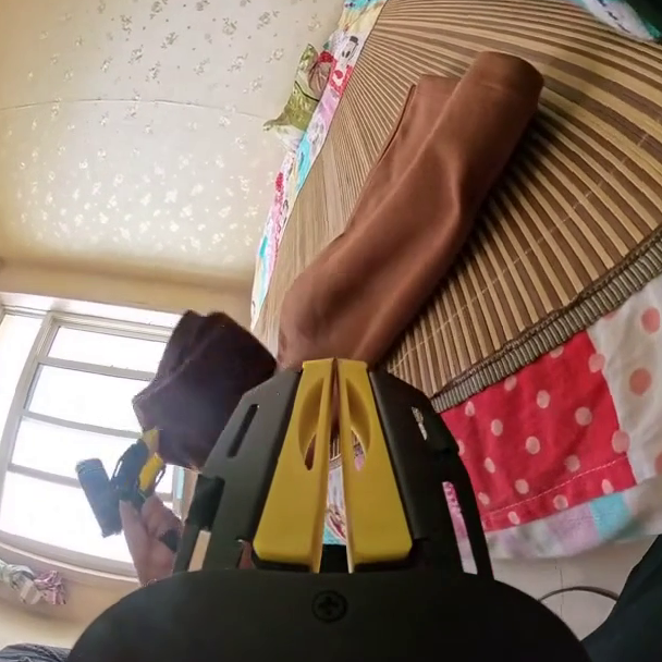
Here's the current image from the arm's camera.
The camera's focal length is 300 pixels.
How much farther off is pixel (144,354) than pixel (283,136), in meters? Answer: 0.94 m
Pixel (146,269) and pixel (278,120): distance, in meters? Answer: 1.69 m
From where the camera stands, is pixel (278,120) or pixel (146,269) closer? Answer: pixel (278,120)
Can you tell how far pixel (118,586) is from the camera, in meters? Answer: 1.14 m
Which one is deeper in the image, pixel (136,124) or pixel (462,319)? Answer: pixel (136,124)
